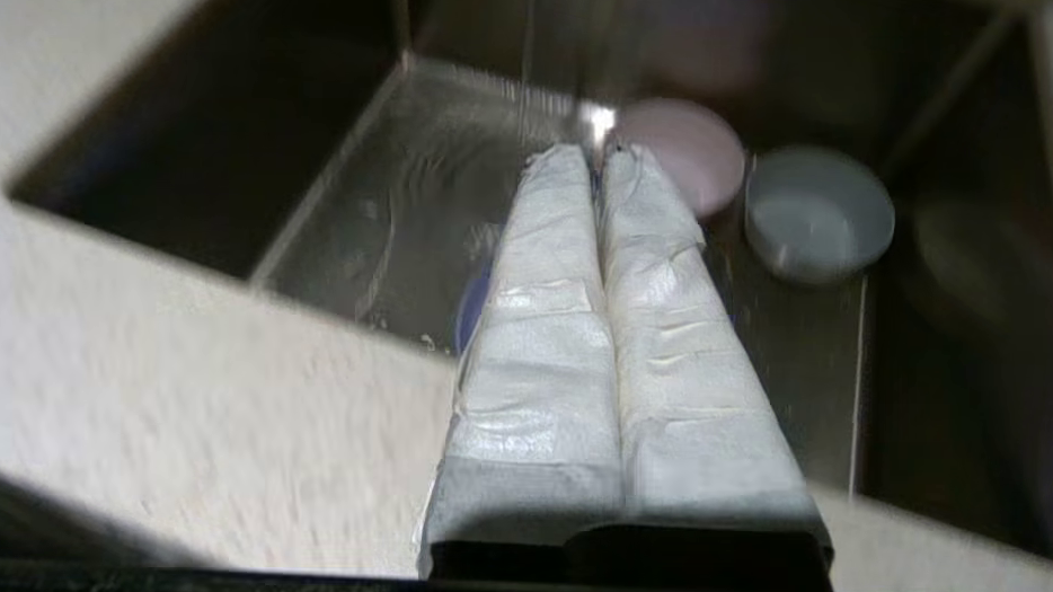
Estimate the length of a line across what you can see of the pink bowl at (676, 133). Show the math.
True size ≈ 11.9 cm
Edges: (644, 101), (736, 194)
Size in pixels = √((736 − 644)² + (194 − 101)²) = 131 px
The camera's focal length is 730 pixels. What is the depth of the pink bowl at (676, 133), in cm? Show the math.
Distance = focal length × true size ÷ size in pixels = 730 × 11.9 ÷ 131 = 66.3 cm
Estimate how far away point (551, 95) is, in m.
0.705
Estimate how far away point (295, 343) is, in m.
0.295
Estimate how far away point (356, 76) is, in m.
0.656
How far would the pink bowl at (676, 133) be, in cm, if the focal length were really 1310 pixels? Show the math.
Distance = focal length × true size ÷ size in pixels = 1310 × 11.9 ÷ 131 = 119.0 cm
